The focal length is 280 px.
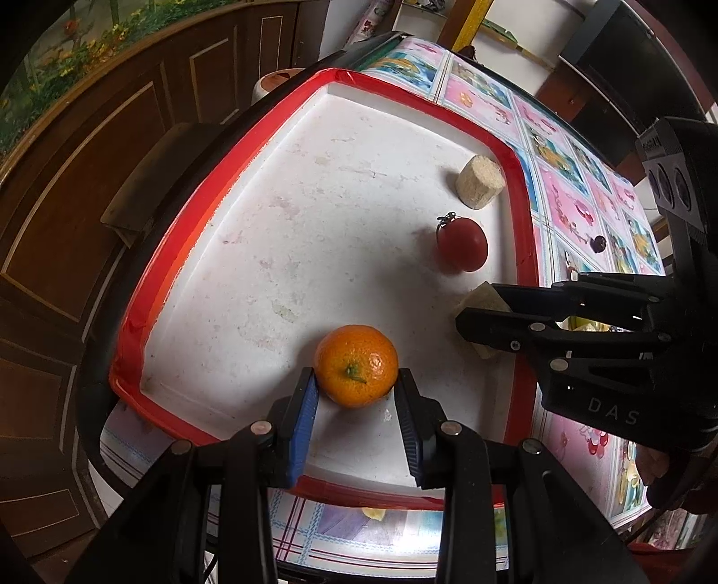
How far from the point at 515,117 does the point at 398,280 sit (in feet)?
1.373

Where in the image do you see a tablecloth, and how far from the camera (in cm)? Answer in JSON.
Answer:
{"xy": [574, 202], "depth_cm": 26.5}

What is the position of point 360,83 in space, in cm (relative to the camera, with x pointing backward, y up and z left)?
(-19.6, 20.3, -0.4)

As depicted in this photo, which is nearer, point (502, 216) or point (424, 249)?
point (424, 249)

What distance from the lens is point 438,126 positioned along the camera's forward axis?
0.710 feet

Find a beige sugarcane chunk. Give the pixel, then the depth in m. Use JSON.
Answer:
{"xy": [480, 296], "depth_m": 0.139}

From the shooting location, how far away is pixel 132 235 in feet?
1.448

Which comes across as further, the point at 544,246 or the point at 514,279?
the point at 544,246

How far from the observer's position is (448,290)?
0.527ft

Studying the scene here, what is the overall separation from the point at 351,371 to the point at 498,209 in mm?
192

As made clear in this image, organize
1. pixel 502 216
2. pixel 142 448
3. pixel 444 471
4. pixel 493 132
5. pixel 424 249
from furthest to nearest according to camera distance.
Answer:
1. pixel 493 132
2. pixel 502 216
3. pixel 424 249
4. pixel 142 448
5. pixel 444 471

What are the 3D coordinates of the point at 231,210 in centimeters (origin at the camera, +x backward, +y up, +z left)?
(-14.8, 5.7, 7.5)

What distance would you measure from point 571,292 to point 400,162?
0.152 meters

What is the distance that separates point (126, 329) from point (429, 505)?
0.151 meters

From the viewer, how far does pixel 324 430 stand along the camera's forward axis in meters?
0.119

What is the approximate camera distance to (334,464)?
0.376 feet

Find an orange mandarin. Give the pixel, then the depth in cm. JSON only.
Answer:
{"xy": [354, 366], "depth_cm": 10.3}

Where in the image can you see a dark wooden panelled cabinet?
[111,157]

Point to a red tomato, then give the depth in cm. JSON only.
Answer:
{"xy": [462, 245], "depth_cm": 14.7}

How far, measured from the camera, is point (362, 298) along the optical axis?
147 millimetres

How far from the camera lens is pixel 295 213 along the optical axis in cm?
15.6

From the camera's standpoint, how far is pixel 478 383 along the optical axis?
144mm
